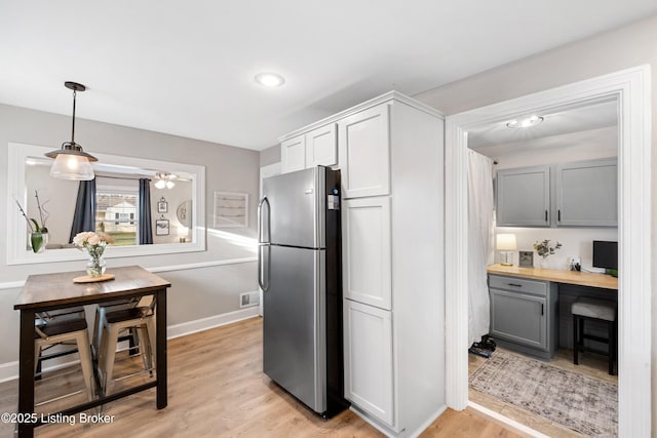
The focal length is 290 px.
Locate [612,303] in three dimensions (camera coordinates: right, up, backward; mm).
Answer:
(2777, -824, -2828)

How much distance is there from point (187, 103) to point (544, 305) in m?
3.93

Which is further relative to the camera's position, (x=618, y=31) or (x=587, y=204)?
(x=587, y=204)

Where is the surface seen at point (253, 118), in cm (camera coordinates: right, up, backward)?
(-76, 102, -293)

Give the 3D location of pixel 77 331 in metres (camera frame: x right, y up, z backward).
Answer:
(-1.73, -0.78, -1.99)

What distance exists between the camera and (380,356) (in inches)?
74.0

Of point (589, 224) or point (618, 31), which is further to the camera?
point (589, 224)

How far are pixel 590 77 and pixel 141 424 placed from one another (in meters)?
3.53

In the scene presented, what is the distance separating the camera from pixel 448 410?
215 centimetres

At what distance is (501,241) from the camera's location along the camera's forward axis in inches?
138

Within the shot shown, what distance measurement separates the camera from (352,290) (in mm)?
2051

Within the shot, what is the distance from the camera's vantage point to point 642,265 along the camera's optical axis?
56.5 inches

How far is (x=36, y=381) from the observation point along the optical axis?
8.30 ft

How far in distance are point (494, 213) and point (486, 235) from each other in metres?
0.67

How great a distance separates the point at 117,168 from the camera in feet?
10.7

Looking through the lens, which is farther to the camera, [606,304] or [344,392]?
[606,304]

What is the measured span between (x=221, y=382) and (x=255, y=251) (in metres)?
1.97

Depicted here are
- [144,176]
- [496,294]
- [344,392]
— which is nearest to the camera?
[344,392]

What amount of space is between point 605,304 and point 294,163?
3.30m

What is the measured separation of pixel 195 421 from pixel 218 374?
61 cm

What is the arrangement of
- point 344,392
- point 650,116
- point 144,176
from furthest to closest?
point 144,176
point 344,392
point 650,116

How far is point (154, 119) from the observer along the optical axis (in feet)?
9.67

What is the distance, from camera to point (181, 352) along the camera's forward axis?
3.09 metres
